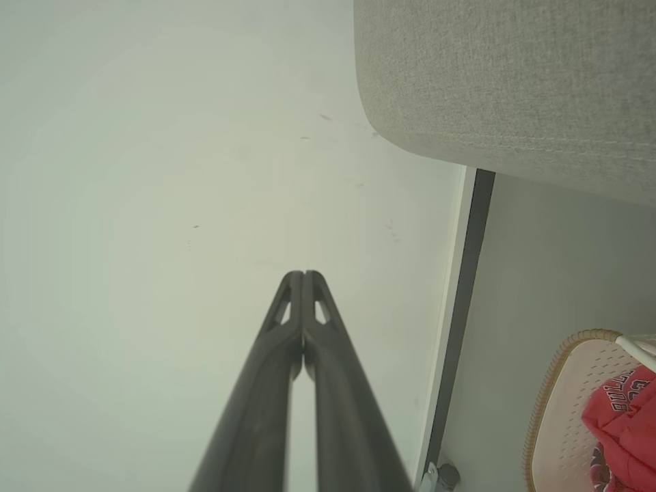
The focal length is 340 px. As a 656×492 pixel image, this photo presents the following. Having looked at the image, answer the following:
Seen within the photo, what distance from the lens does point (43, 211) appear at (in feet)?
1.834

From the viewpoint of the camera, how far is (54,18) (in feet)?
1.558

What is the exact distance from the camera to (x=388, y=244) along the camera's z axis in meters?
0.699

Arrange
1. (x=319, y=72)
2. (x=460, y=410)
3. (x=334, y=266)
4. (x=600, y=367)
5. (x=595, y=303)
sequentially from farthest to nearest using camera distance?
(x=460, y=410)
(x=334, y=266)
(x=319, y=72)
(x=595, y=303)
(x=600, y=367)

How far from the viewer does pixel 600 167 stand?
6.49 inches

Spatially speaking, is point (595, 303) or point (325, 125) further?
point (325, 125)

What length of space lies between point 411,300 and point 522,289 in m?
0.228

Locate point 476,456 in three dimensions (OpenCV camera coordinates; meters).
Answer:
(0.362, 0.511, 0.757)

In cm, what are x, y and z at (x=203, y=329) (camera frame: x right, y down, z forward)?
(-27.3, 18.3, 69.8)

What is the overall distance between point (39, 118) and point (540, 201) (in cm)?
84.3

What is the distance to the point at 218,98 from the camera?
1.815 ft

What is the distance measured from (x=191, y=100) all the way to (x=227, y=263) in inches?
11.61

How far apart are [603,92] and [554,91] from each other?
24 millimetres

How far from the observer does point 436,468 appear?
92.7 cm

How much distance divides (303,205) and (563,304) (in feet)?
1.568

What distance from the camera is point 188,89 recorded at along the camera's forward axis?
54.1 centimetres

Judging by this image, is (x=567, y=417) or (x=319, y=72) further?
(x=319, y=72)

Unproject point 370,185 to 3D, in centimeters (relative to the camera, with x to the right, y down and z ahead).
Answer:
(7.9, -11.6, 64.7)

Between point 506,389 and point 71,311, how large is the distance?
0.906 metres

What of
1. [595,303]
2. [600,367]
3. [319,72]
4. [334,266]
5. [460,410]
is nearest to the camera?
[600,367]

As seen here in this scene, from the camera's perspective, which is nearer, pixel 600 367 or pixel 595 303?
pixel 600 367

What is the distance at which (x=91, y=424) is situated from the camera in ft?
2.398

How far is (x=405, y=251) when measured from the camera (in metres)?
0.712
